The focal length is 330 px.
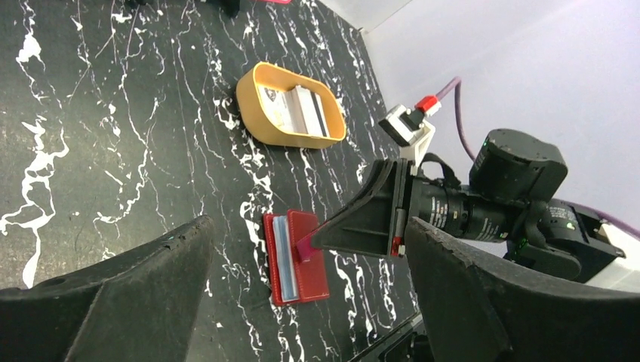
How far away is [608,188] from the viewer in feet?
1.96

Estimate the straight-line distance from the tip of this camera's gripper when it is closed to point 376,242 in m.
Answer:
0.20

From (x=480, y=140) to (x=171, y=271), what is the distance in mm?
772

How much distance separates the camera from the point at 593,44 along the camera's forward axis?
621 millimetres

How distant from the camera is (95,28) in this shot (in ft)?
1.00

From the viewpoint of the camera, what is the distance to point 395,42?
883 mm

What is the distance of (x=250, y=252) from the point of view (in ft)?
1.16

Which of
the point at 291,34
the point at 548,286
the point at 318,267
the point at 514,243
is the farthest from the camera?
the point at 291,34

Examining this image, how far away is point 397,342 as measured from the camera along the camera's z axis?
1.639ft

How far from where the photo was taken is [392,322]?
1.722 ft

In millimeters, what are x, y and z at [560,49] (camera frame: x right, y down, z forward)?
(499, -273, 653)

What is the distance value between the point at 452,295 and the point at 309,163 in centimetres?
40.6

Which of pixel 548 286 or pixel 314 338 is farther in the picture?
pixel 314 338

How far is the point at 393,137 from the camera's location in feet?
1.11

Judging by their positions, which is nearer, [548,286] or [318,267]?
[548,286]

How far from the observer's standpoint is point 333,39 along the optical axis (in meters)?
0.74

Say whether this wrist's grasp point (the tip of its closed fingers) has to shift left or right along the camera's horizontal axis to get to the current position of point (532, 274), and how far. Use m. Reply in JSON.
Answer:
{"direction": "right", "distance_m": 0.058}

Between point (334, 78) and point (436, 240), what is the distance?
605 millimetres

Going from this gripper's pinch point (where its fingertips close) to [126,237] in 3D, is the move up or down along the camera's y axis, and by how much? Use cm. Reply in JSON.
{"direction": "down", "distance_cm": 2.5}

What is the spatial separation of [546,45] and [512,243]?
1.860 feet

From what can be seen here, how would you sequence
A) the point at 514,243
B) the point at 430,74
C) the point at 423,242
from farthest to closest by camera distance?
the point at 430,74
the point at 514,243
the point at 423,242

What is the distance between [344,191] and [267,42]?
10.74 inches

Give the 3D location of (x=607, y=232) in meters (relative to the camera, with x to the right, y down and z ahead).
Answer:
(0.290, 0.048, 0.319)

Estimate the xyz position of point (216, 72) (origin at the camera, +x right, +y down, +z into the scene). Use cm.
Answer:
(-12.3, -14.1, 40.9)

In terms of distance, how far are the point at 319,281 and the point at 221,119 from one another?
22.9cm

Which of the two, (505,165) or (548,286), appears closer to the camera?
(548,286)

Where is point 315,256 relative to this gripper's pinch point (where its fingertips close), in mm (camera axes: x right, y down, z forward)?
(4, 71, 255)
